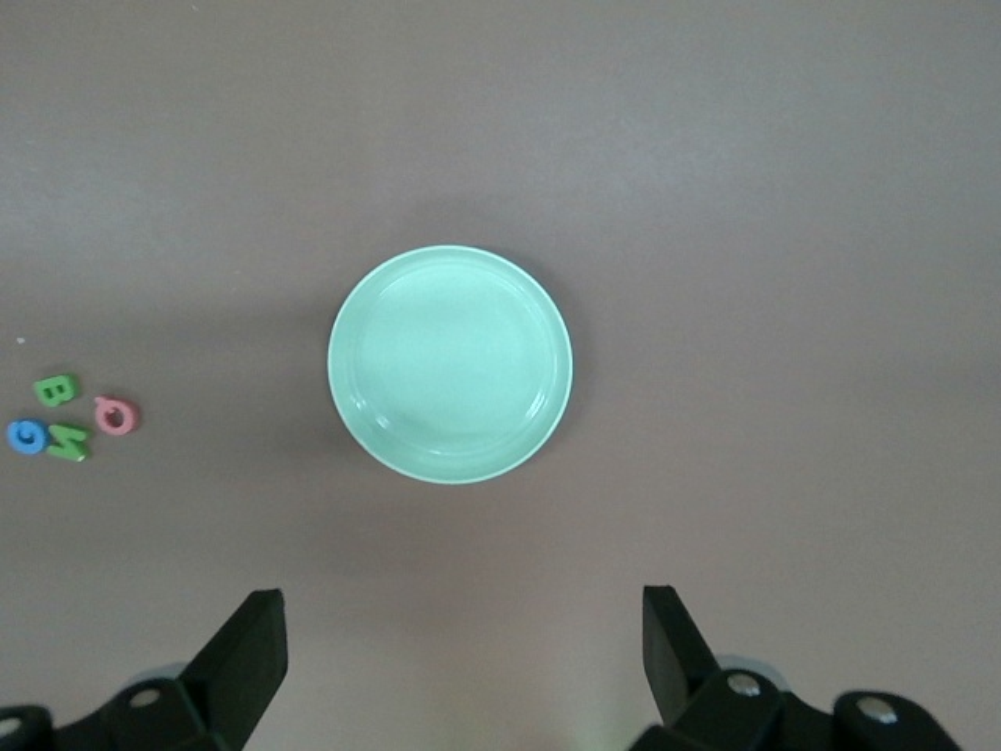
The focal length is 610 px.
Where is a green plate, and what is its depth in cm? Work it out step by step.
Position in the image: (451, 365)
Opposite edges: (327, 365), (573, 365)
Size in pixels = 573 − 327 = 246 px
Real size ≈ 20.1 cm
Depth = focal length × real size ÷ size in pixels = 610 × 20.1 ÷ 246 = 49.8 cm
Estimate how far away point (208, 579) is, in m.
0.576
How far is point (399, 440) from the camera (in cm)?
52.5
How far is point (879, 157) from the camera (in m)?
0.471
